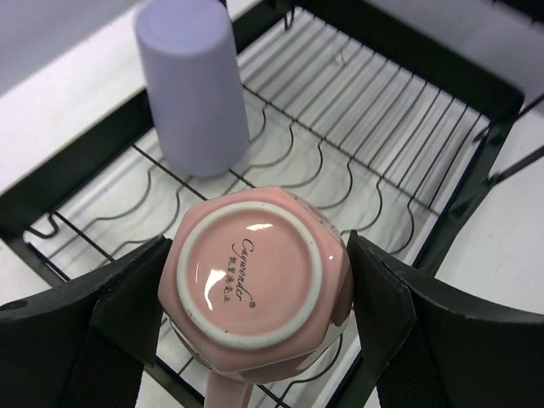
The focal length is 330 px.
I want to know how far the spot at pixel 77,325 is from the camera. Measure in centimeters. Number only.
7.3
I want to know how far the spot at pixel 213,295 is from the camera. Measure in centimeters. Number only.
9.8
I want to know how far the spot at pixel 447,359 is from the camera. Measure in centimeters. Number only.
6.6
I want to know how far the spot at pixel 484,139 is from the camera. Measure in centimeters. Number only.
35.4
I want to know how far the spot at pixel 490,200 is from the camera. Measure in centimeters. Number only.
35.6
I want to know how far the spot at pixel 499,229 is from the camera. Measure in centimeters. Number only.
34.2
